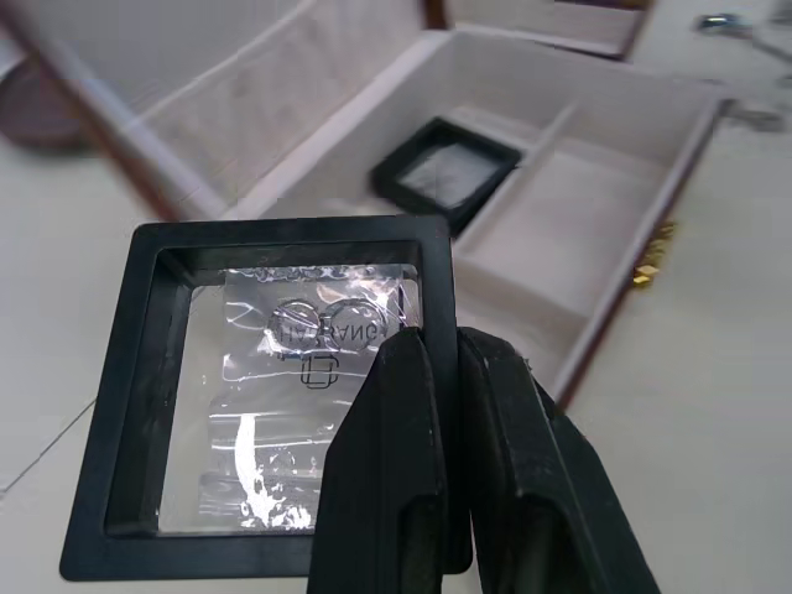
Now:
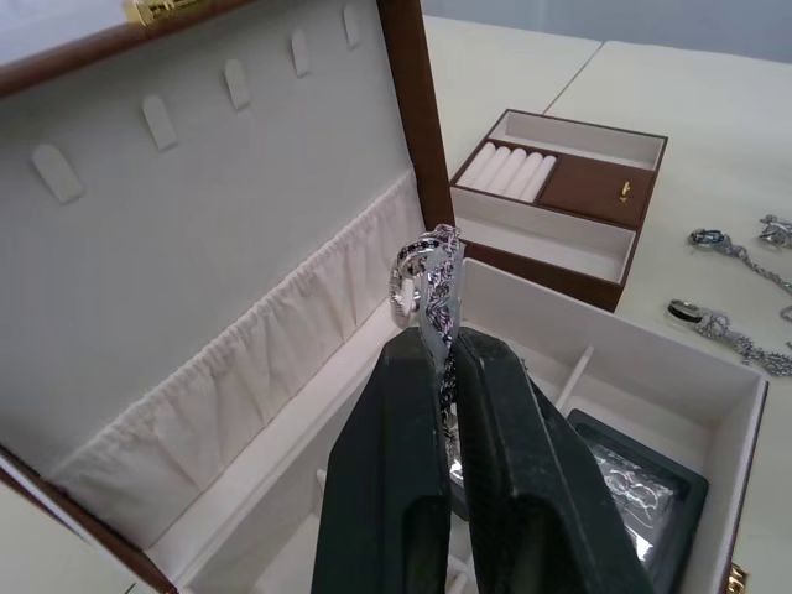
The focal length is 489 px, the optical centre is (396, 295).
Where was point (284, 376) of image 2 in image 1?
[306, 111]
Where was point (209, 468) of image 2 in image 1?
[249, 177]
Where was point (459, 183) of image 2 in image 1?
out of view
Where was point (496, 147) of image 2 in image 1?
out of view
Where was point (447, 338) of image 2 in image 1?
on the gripper
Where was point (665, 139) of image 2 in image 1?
out of view
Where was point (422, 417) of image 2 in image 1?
on the gripper
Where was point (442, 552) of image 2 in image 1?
on the gripper
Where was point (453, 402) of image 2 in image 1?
on the gripper
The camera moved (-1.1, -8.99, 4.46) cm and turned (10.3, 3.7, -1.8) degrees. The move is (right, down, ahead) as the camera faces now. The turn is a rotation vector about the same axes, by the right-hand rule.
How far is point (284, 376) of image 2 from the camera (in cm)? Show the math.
In image 1: (306, 111)
Lens distortion: small
Corrected for the turn = (306, 111) rotated by (-10.3, -3.7, 1.8) degrees = (282, 201)
Disparity in y = 201 - 376 = -175 px
Pixels from centre = 201 - 295 = -94 px
Depth = (focal length · move down - pixels from centre · move ahead) / disparity = (489 · (-8.99) - (-94) · 4.46) / (-175) = (-4396.11 - (-419.24)) / (-175) = -3976.87 / (-175) = 22.7 cm
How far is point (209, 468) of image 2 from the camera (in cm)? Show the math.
In image 1: (249, 177)
Lens distortion: small
Corrected for the turn = (249, 177) rotated by (-10.3, -3.7, 1.8) degrees = (221, 261)
Disparity in y = 261 - 468 = -207 px
Pixels from centre = 261 - 295 = -34 px
Depth = (focal length · move down - pixels from centre · move ahead) / disparity = (489 · (-8.99) - (-34) · 4.46) / (-207) = (-4396.11 - (-151.64)) / (-207) = -4244.47 / (-207) = 20.5 cm
